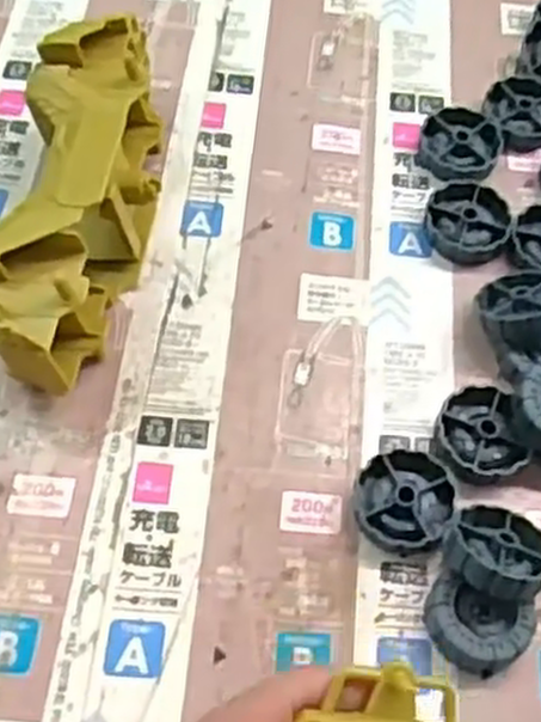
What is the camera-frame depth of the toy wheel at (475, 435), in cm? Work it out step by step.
Edges: (432, 450), (529, 450)
Physical size across the view ~ 3.9 cm
Size in pixels = 529 - 432 = 97 px
Focal length ~ 960 px
Distance = focal length * physical size / size in pixels = 960 * 3.9 / 97 = 38.6 cm
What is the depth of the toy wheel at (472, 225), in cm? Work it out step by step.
Edges: (423, 224), (511, 224)
Physical size across the view ~ 4.0 cm
Size in pixels = 511 - 423 = 88 px
Distance = focal length * physical size / size in pixels = 960 * 4.0 / 88 = 43.6 cm
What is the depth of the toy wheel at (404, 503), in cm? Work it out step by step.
Edges: (404, 449), (404, 556)
Physical size across the view ~ 4.1 cm
Size in pixels = 556 - 449 = 107 px
Distance = focal length * physical size / size in pixels = 960 * 4.1 / 107 = 36.8 cm
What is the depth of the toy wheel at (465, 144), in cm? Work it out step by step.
Edges: (417, 145), (503, 145)
Physical size across the view ~ 4.1 cm
Size in pixels = 503 - 417 = 86 px
Distance = focal length * physical size / size in pixels = 960 * 4.1 / 86 = 45.8 cm
